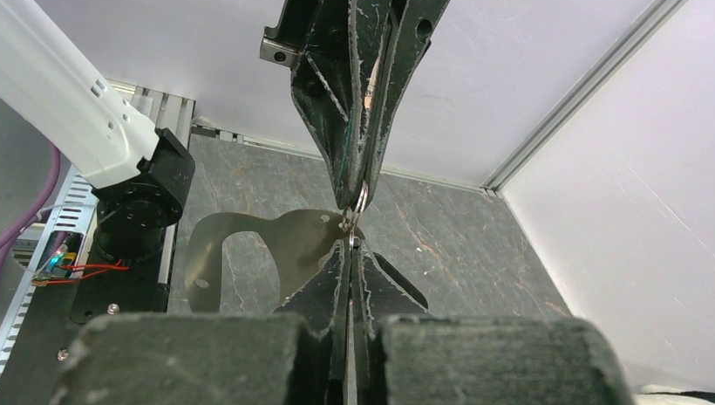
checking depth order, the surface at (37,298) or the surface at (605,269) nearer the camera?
the surface at (37,298)

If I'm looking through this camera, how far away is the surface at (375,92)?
0.154 meters

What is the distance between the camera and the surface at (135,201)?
0.337 meters

